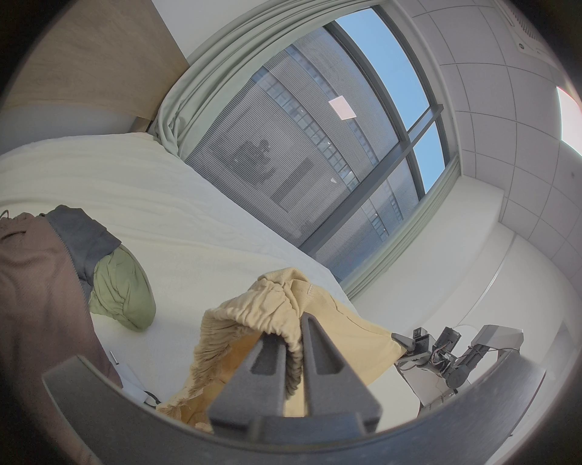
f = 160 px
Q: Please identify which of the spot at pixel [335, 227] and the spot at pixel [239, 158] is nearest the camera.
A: The spot at pixel [239, 158].
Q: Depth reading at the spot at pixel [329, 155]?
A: 48.5 inches.
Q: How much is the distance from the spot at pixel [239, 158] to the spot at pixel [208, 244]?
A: 32.6 inches.
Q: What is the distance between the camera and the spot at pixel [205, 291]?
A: 12.7 inches.
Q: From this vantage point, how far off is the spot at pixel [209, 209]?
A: 25.4 inches.
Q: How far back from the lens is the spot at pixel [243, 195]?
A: 46.8 inches.
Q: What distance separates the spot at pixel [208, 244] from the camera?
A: 18.1 inches.
